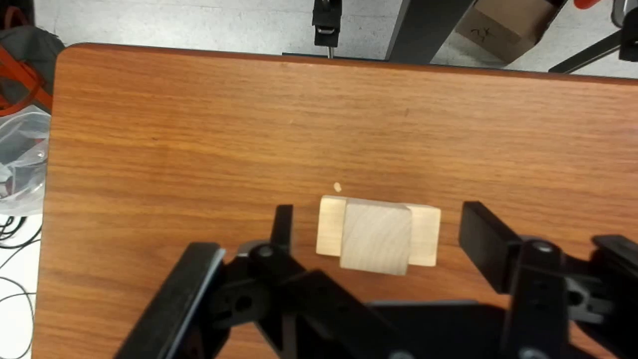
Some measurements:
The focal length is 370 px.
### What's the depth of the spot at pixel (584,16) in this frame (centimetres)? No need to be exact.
The depth of the spot at pixel (584,16) is 86 cm.

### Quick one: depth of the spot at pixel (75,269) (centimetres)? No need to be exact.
The range from the camera to the spot at pixel (75,269) is 24 cm.

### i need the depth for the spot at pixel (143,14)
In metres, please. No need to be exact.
From where the picture was taken, the spot at pixel (143,14) is about 0.97 m away.

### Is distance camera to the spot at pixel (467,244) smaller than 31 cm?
Yes.

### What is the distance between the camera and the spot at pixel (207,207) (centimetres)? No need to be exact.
From the lens, the spot at pixel (207,207) is about 23 cm away.

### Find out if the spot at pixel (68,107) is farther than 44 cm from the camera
No.

